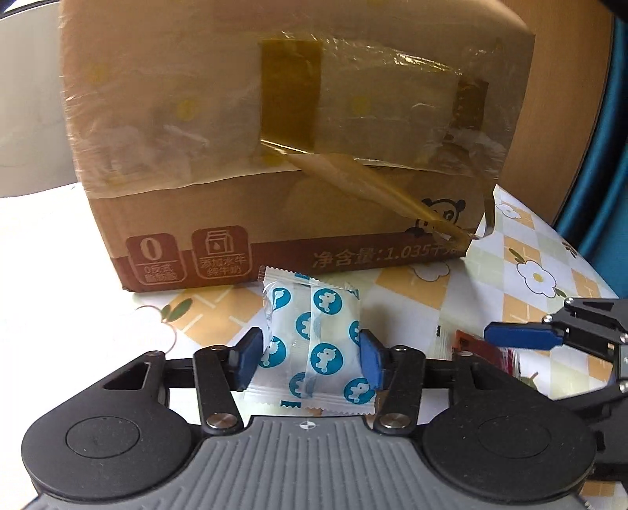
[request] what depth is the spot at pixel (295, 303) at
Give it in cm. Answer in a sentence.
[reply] Measured from the camera, the spot at pixel (295, 303) is 14.6 cm away.
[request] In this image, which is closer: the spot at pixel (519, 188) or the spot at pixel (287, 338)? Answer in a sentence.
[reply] Between the spot at pixel (519, 188) and the spot at pixel (287, 338), the lens is nearest to the spot at pixel (287, 338).
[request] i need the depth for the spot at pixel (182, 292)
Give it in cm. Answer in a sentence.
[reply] The estimated depth of the spot at pixel (182, 292) from the camera is 19.8 cm.
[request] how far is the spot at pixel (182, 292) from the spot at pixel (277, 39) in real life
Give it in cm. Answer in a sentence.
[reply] The distance of the spot at pixel (277, 39) from the spot at pixel (182, 292) is about 16.9 cm.
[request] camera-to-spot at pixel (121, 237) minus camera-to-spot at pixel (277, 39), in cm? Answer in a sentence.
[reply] Behind the spot at pixel (277, 39), at a greater camera distance, sits the spot at pixel (121, 237), by 5.2 cm.
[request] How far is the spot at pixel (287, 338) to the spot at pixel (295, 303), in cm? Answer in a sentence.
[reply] The 3D distance between the spot at pixel (287, 338) and the spot at pixel (295, 303) comes to 1.7 cm.
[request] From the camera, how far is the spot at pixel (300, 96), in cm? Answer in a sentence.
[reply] The estimated depth of the spot at pixel (300, 96) from the camera is 12.5 cm.
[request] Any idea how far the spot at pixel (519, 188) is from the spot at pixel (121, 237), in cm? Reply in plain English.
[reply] Straight-line distance, the spot at pixel (519, 188) to the spot at pixel (121, 237): 66.5 cm.
